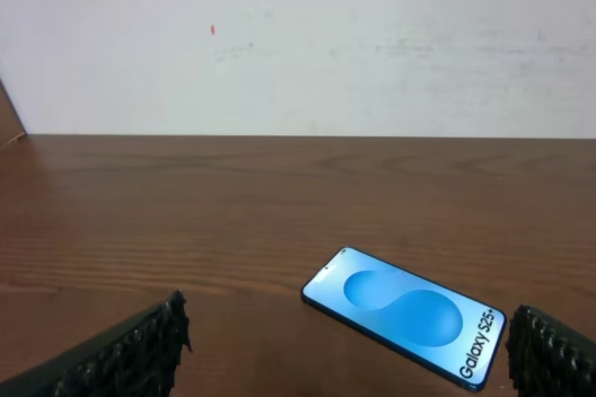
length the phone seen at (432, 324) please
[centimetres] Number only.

16

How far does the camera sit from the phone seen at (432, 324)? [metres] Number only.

0.28

